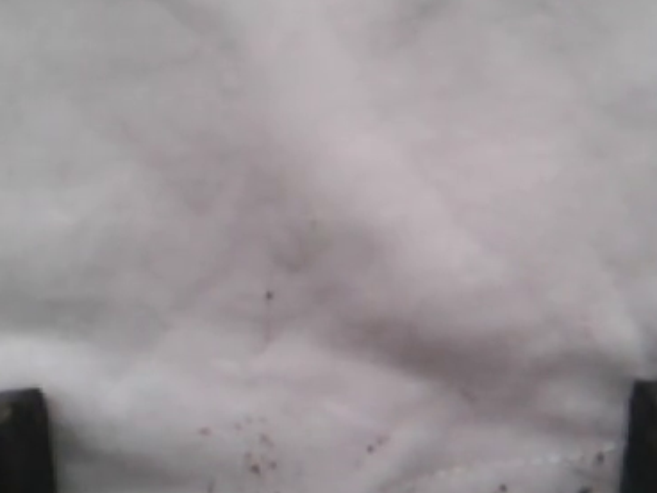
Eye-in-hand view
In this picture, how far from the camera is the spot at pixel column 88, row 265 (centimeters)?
It's 11.6 centimeters away.

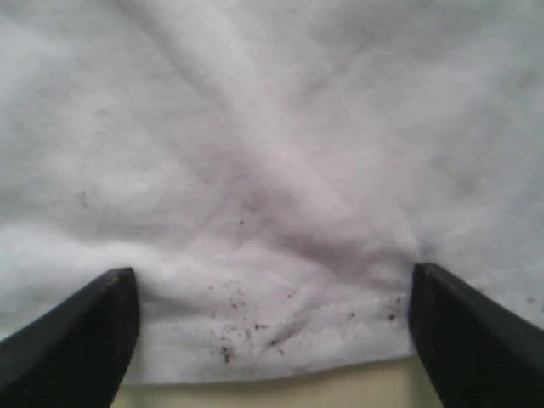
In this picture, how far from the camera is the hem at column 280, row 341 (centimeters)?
It's 12.1 centimeters away.

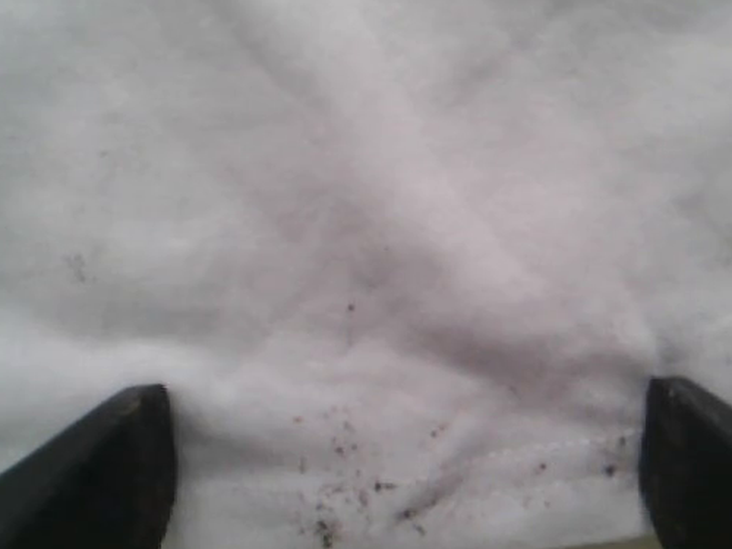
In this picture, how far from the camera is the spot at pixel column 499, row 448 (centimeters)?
It's 12.5 centimeters away.

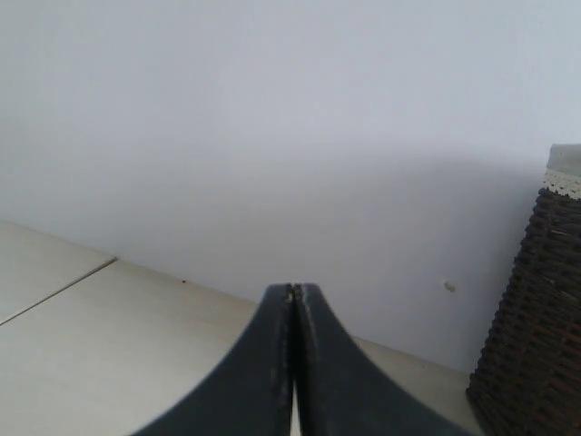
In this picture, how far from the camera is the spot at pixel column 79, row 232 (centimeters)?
It's 78.0 centimeters away.

